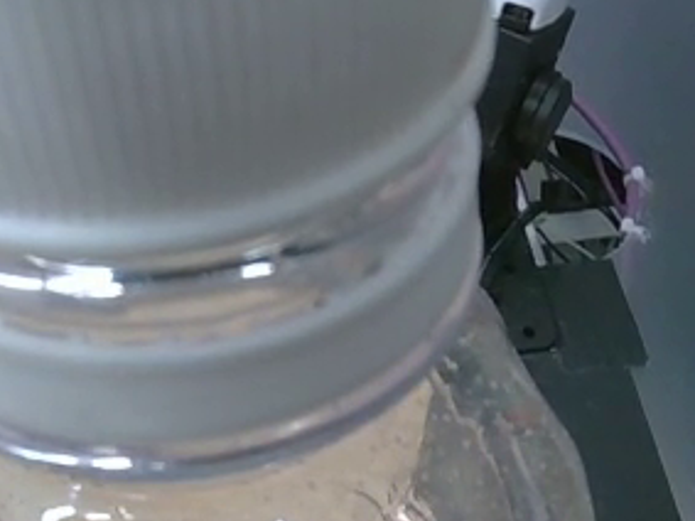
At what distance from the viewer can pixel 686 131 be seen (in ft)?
1.899

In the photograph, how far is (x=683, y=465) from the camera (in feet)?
1.471

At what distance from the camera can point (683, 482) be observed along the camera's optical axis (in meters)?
0.443

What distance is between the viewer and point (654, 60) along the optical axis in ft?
2.019

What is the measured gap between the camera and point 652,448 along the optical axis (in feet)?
1.487

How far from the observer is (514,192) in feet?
1.697

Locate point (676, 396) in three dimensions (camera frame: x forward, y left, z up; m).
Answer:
(0.470, -0.161, -0.067)

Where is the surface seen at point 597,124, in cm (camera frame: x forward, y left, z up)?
(57.9, -14.5, 7.8)

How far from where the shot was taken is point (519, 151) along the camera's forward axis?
44.3cm

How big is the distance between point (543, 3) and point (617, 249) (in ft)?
0.572

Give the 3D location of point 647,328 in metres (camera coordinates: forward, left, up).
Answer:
(0.495, -0.152, -0.035)

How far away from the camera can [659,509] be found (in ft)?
1.423

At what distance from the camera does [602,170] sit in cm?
55.4
